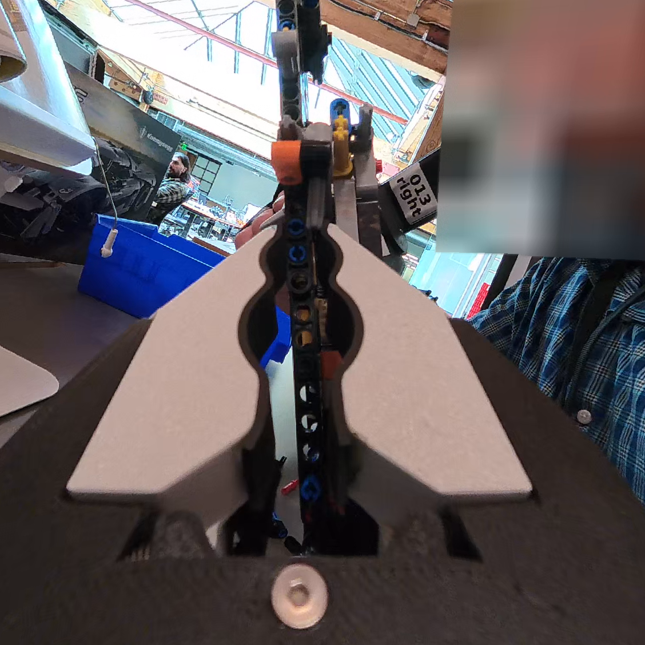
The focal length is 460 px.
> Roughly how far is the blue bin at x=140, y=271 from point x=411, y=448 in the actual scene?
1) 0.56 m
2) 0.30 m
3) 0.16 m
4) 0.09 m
1) 0.56 m
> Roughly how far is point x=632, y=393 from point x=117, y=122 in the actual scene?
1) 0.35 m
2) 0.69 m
2) 0.69 m
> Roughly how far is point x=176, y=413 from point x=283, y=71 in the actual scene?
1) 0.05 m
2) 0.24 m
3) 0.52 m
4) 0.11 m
4) 0.11 m
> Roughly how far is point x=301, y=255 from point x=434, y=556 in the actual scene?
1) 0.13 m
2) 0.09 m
2) 0.09 m
